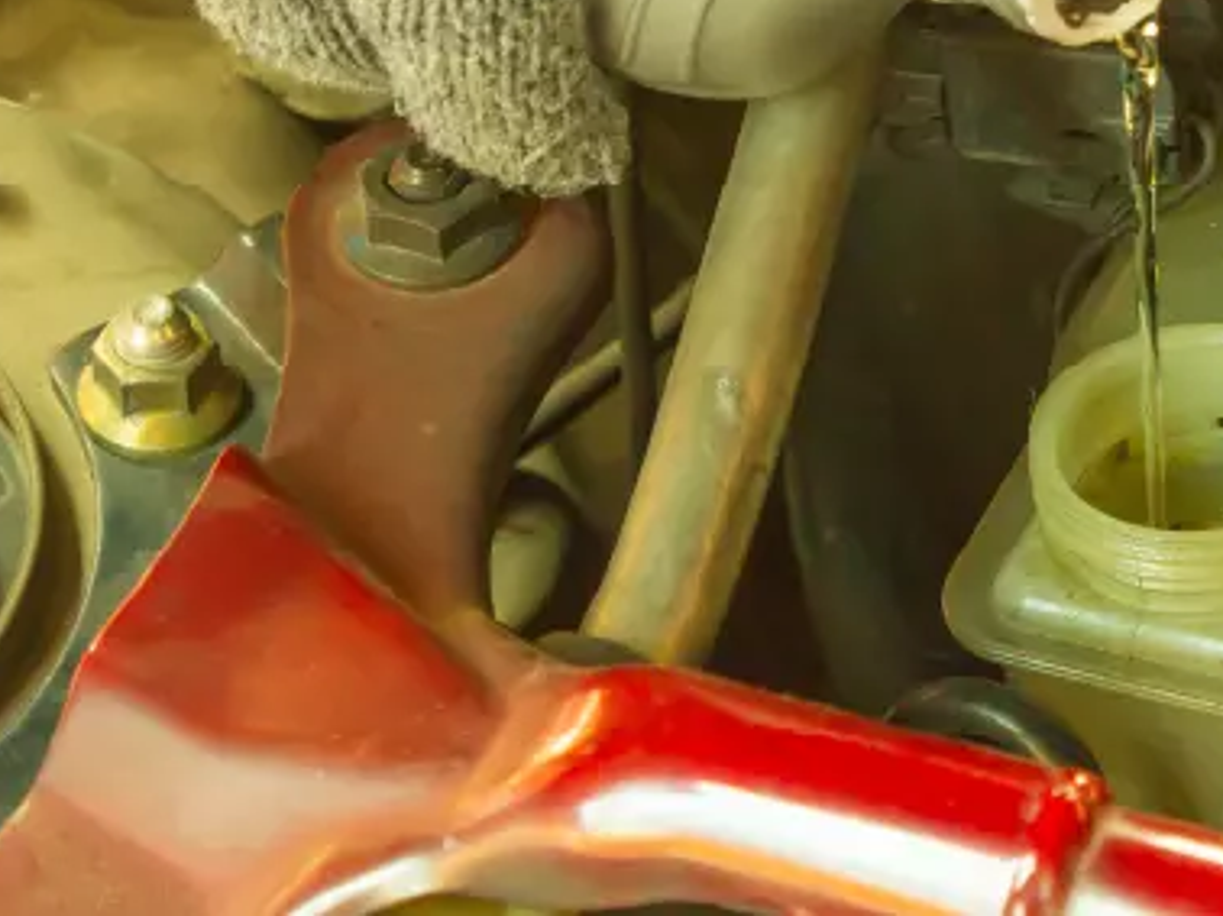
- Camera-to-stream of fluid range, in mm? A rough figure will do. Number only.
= 632
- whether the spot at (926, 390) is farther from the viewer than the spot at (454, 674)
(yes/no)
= yes
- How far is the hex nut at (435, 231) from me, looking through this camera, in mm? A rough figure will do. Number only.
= 637
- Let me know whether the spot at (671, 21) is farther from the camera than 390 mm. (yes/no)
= yes
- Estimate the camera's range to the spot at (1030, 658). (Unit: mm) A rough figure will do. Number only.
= 630
